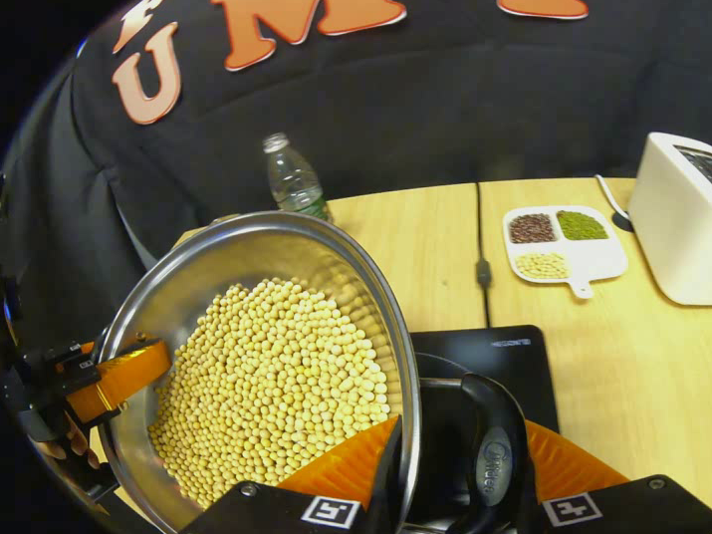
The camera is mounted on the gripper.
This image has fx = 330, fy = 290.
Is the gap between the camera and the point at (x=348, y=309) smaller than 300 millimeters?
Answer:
yes
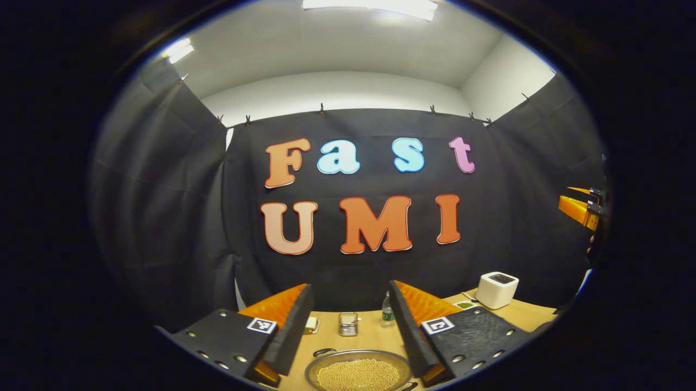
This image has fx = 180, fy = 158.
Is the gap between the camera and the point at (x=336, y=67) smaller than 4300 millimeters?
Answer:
yes
